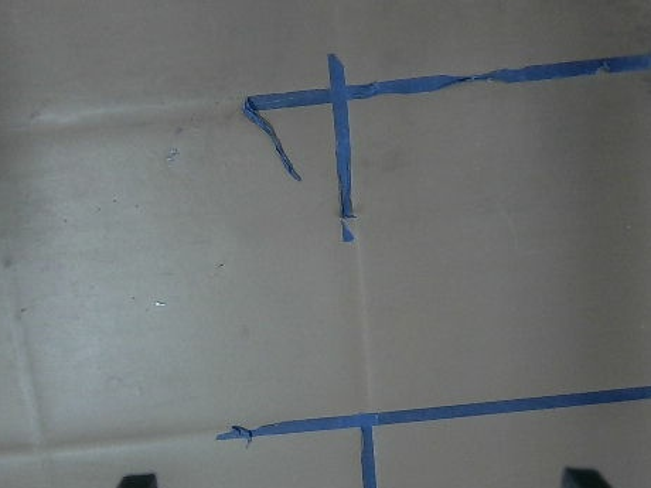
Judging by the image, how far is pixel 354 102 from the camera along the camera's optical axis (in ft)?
1.461

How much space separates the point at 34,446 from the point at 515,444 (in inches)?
14.47

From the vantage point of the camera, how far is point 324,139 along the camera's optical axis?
45.0cm

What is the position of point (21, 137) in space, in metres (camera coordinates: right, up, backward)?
(-0.207, 0.072, -0.443)

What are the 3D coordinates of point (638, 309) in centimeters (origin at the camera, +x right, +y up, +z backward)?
(23.0, -4.8, -48.4)

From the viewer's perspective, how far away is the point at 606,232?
1.544 ft

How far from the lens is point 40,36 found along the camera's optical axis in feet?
1.407

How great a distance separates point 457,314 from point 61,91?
31.8cm

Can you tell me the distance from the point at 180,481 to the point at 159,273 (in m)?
0.167

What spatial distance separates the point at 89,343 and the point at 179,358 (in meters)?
0.066

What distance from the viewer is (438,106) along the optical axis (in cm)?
44.8

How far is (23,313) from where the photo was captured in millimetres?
469

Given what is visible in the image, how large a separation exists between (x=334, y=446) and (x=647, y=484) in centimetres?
24.8

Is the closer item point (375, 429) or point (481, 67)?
point (481, 67)

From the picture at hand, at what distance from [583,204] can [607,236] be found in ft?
0.100

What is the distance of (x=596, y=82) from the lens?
448mm

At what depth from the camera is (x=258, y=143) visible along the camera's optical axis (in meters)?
0.449

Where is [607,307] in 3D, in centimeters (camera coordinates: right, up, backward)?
(20.6, -4.7, -48.3)

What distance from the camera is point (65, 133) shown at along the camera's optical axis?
1.454 feet

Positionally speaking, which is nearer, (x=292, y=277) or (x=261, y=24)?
(x=261, y=24)

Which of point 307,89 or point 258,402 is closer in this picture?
point 307,89
